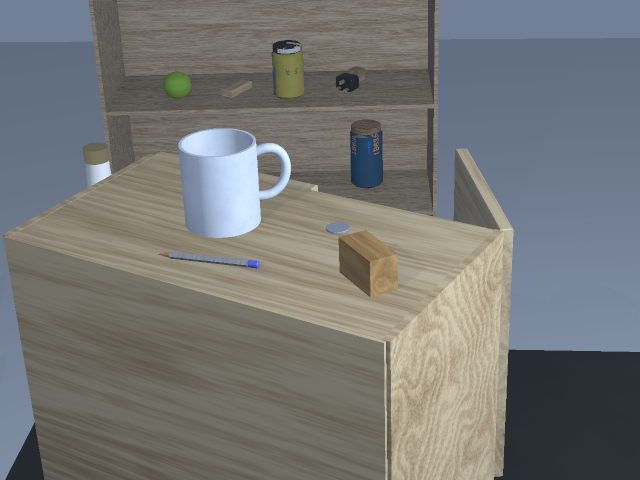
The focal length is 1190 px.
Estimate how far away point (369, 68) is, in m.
2.887
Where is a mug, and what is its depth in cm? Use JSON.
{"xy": [225, 181], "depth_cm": 115.3}
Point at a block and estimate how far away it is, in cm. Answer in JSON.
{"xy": [368, 263], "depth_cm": 104.8}
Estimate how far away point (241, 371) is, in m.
1.095
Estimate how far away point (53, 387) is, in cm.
125.5
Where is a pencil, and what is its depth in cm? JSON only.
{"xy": [211, 259], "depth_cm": 112.7}
